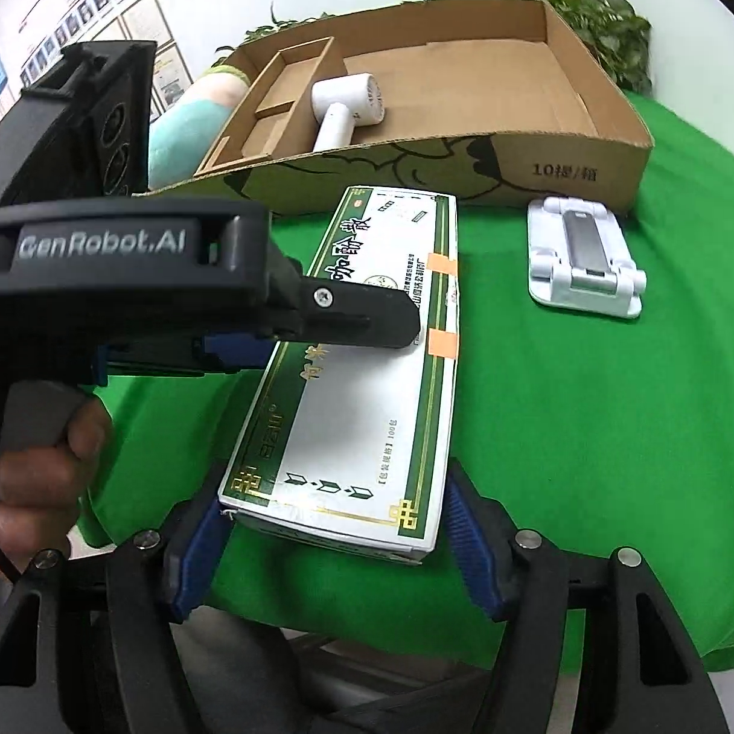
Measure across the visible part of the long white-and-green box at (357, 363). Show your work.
Physical size ~ 6.0 cm
Endpoints: (276, 346), (455, 385)
Size in pixels = sqrt((455 - 276)**2 + (385 - 346)**2) = 183 px
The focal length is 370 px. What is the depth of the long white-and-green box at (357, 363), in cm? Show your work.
Depth = focal length * physical size / size in pixels = 370 * 6.0 / 183 = 12.1 cm
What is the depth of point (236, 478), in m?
0.10
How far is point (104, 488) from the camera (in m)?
0.17
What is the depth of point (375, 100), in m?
0.28
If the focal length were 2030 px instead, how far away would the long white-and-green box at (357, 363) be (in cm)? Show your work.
Depth = focal length * physical size / size in pixels = 2030 * 6.0 / 183 = 66.6 cm
